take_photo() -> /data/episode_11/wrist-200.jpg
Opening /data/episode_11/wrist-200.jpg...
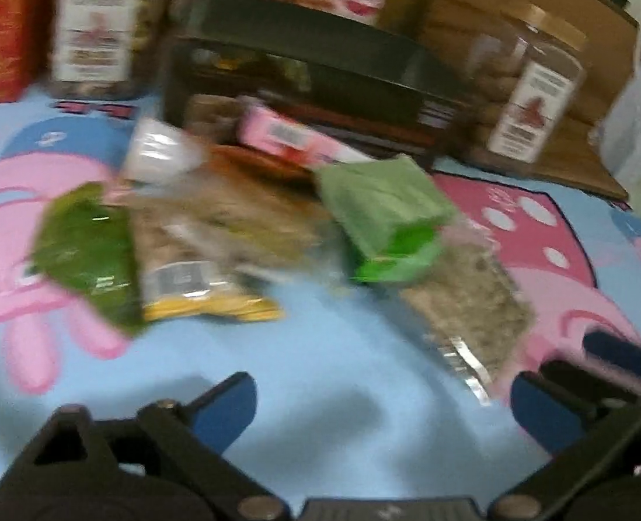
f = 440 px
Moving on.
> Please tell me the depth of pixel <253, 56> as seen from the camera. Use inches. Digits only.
9.2
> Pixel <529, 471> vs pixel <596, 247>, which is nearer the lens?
pixel <529, 471>
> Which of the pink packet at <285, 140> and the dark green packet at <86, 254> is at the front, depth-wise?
dark green packet
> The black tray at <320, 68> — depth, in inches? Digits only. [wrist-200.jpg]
9.7
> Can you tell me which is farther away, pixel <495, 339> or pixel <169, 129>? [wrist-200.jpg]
pixel <169, 129>
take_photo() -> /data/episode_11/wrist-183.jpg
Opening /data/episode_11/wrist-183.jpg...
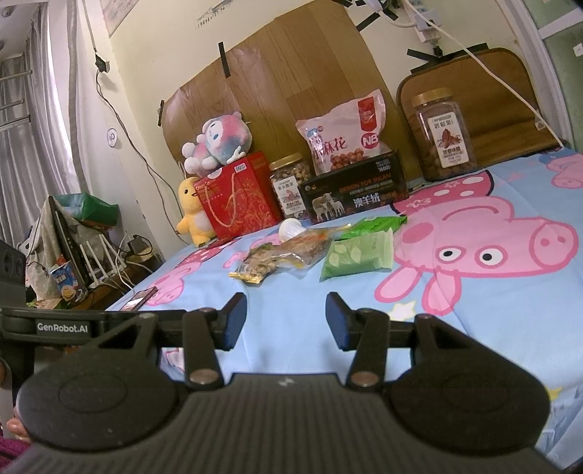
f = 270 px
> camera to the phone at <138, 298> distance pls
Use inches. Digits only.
21.4
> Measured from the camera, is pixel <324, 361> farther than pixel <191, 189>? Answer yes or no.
no
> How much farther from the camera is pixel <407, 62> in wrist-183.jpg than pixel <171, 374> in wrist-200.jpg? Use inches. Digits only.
13.6
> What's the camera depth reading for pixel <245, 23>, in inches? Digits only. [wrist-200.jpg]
12.6
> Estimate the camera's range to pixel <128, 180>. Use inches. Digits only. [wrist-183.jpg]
36.0
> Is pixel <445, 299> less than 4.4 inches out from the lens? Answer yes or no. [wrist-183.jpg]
no
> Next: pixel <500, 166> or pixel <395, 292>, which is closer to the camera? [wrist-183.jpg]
pixel <395, 292>
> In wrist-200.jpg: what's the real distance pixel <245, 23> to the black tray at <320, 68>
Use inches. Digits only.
4.9
